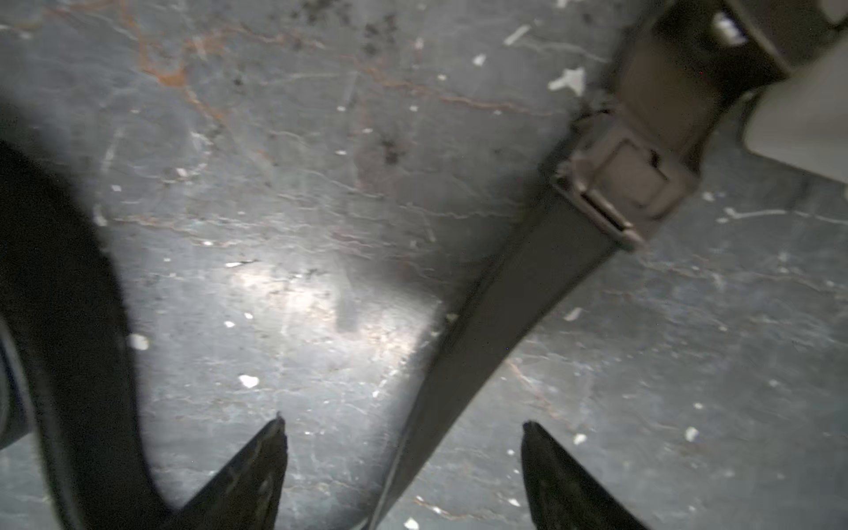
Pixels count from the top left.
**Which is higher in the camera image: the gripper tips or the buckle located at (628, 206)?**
the buckle located at (628, 206)

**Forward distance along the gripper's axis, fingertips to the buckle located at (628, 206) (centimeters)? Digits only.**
3.2

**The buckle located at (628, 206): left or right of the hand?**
right

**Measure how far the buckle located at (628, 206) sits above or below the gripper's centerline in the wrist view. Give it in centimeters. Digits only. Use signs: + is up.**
+6.1

